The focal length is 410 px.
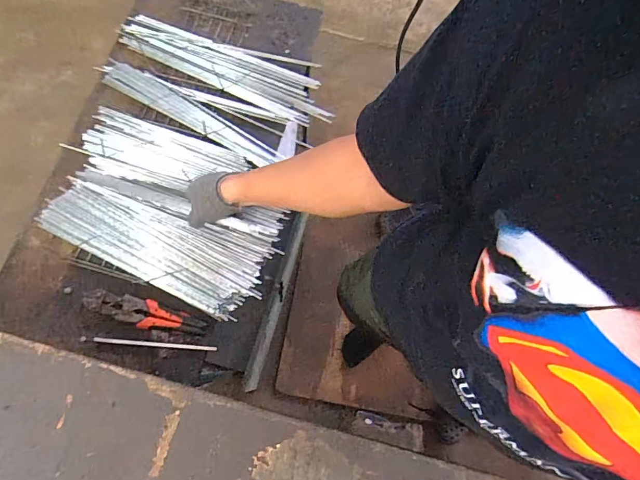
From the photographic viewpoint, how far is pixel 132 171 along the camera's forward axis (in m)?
0.74

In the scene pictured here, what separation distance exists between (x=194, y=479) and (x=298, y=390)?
2.810 feet

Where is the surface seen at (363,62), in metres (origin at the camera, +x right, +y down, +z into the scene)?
(0.180, -0.740, 1.704)

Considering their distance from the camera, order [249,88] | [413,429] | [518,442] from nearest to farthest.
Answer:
[518,442]
[249,88]
[413,429]

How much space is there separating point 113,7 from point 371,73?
112.5 centimetres

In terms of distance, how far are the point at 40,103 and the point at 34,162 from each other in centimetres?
24.3

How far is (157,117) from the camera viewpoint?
775mm

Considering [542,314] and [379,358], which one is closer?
[542,314]

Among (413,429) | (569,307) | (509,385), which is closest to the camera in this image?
(569,307)

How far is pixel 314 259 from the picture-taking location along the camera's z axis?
54.60 inches

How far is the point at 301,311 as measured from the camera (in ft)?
4.55

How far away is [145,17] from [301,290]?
88.7cm

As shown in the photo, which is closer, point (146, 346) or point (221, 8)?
point (146, 346)

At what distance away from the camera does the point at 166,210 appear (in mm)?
727

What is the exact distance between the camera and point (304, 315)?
4.555 ft

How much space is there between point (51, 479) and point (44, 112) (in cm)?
152.3

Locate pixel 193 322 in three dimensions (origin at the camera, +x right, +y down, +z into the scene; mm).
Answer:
(-210, 137, 678)

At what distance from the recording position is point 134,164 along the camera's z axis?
74.6cm

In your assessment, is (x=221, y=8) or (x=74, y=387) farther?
(x=221, y=8)

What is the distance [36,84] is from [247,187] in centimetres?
154.1

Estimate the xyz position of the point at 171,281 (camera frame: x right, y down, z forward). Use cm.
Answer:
(-25.1, 7.0, 68.8)

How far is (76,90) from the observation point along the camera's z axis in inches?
64.05

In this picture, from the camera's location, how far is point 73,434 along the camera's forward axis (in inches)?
19.84
